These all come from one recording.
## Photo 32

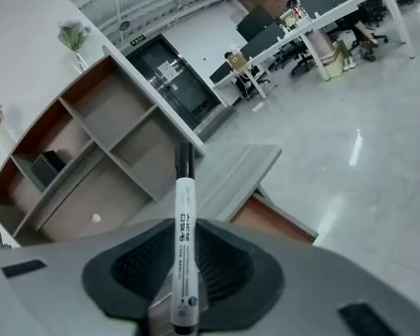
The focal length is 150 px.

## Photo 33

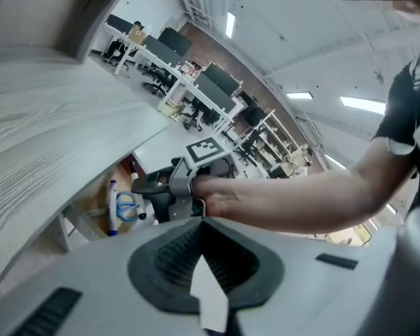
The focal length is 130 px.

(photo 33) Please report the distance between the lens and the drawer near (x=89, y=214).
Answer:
188 mm
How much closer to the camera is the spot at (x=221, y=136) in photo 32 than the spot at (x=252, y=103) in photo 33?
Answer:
1265 mm
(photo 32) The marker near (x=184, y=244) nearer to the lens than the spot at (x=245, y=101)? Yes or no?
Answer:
Yes
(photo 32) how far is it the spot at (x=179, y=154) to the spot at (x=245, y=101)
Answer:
3343 mm
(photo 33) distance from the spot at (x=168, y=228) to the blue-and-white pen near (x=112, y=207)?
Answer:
233 mm
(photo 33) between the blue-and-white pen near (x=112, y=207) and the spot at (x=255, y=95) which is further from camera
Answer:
The spot at (x=255, y=95)
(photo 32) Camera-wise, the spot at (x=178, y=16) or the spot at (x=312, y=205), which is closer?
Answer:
The spot at (x=312, y=205)
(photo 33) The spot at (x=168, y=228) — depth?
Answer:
88 mm
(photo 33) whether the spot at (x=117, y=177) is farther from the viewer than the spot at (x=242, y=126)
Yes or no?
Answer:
No
